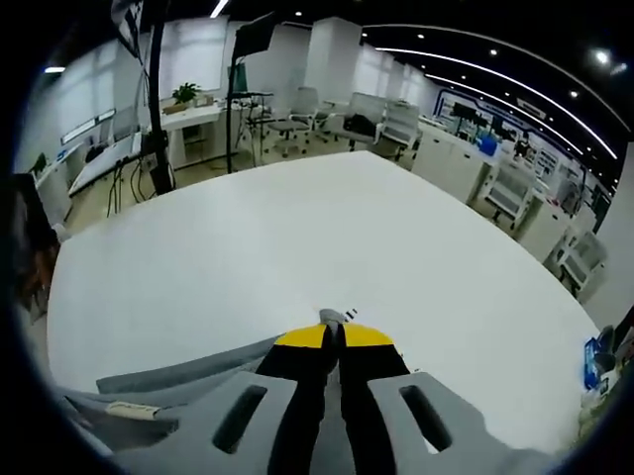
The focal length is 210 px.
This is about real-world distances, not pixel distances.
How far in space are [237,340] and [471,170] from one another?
2.38m

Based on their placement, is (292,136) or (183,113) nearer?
(183,113)

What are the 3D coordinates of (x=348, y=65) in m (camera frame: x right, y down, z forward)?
(0.417, -3.355, 3.266)

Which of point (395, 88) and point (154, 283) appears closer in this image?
point (154, 283)

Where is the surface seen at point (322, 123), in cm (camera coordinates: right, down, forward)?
(-8.6, -182.2, 320.9)

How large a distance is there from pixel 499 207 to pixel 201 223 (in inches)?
93.47

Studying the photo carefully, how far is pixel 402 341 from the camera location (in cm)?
23.8

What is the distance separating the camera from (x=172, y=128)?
1248mm

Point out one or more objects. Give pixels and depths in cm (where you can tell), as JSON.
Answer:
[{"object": "white table", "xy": [297, 237], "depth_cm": 37.0}, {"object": "black stand", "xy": [154, 99]}]

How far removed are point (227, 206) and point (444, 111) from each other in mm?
7335

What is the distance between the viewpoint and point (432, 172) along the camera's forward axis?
217.0cm

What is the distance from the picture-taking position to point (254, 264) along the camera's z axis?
1.011ft

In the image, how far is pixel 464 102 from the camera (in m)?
4.52

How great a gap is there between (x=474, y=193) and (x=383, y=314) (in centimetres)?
244.4

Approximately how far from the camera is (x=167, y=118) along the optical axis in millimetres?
1414

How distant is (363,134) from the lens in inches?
83.58

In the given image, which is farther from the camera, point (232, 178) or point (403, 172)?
point (403, 172)

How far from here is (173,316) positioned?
0.693 ft
